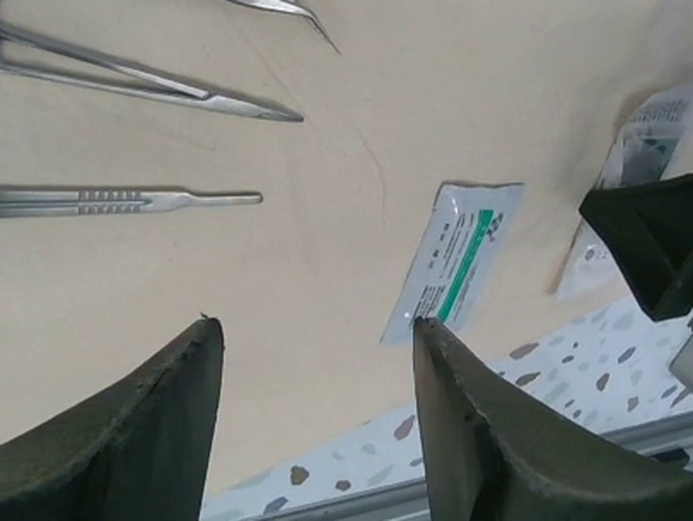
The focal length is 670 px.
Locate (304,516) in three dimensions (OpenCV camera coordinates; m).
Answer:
(-0.026, 0.157, 0.420)

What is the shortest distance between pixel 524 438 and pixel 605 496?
4.1cm

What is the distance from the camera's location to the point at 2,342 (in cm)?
24.6

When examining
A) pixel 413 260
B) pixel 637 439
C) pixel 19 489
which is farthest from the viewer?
pixel 637 439

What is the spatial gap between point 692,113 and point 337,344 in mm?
210

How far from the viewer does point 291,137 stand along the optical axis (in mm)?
243

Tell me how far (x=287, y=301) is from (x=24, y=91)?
138mm

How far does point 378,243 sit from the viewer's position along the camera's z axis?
29.3 cm

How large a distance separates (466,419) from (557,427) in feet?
0.038

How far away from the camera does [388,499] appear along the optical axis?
0.448m

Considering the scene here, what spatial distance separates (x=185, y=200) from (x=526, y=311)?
0.698 feet

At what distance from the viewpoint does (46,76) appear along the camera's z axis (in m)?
0.193

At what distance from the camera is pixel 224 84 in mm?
220

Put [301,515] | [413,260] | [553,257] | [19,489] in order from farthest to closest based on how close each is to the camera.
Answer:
[301,515] → [553,257] → [413,260] → [19,489]

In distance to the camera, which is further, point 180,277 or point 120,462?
point 180,277

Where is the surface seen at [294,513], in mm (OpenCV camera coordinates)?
(-31, 152, 411)

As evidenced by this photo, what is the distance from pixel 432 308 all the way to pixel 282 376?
8.1cm

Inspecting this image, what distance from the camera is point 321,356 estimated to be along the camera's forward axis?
1.062ft

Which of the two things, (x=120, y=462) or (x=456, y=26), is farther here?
(x=456, y=26)

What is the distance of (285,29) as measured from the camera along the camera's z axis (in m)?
0.217

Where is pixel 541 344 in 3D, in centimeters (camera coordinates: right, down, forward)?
(11.9, 5.1, 40.7)

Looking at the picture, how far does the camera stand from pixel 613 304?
1.364ft

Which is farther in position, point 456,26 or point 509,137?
point 509,137
